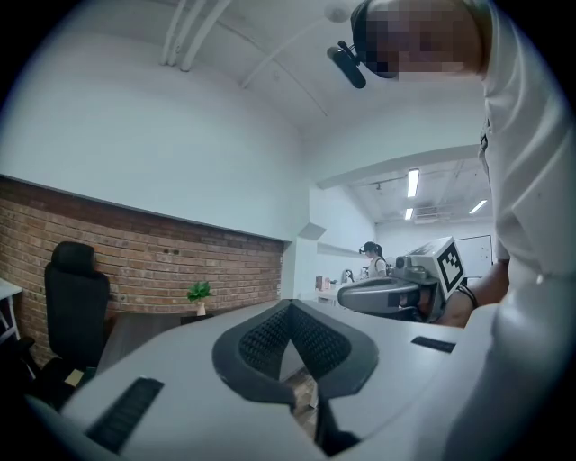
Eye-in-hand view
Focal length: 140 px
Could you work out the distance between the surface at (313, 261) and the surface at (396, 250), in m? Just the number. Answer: 4.963
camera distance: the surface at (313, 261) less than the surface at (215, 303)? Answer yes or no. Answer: no
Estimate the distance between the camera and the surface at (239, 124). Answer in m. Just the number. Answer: 1.130
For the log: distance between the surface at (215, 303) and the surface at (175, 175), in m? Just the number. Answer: 1.038
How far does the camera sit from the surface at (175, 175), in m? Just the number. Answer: 0.739
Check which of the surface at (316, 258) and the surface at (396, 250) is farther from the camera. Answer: surface at (396, 250)
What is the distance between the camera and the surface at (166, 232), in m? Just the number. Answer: 0.784
